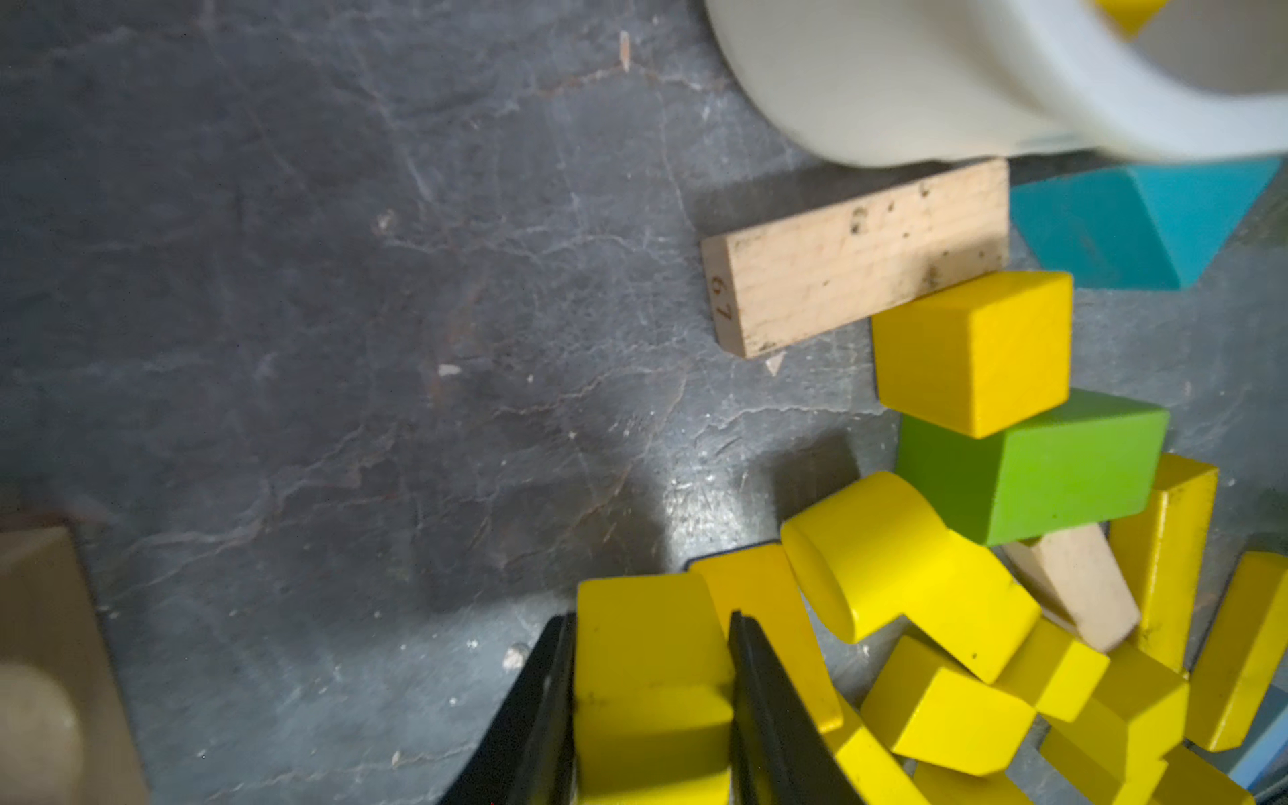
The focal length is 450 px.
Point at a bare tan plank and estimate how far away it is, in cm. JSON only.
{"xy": [857, 257], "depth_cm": 9.9}
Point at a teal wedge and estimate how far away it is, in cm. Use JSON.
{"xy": [1142, 223], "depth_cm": 10.4}
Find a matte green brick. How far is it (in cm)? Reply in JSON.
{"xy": [1032, 467], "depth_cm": 10.6}
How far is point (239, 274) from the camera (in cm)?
7.8
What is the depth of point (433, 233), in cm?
8.5
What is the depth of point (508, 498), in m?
0.10
